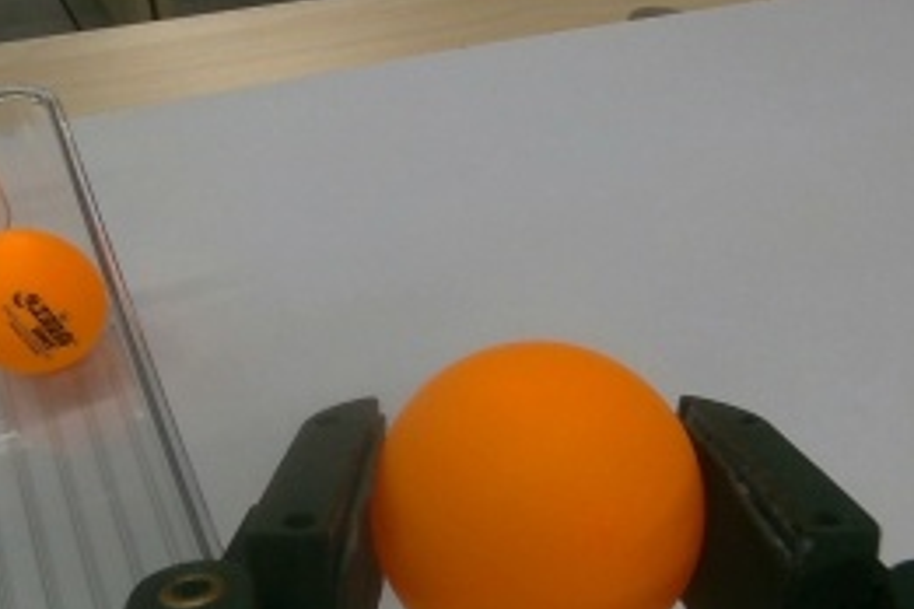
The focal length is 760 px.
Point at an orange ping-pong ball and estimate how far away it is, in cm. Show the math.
Pixel: (26, 285)
Edge pixels: (26, 229), (26, 372)
Span in pixels = 372 - 229 = 143 px
Physical span ≈ 3.8 cm
Depth = focal length × physical span / span in pixels = 760 × 3.8 / 143 = 20.2 cm
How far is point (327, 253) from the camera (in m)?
0.268
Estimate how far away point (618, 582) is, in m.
0.071
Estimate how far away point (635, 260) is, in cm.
28.6
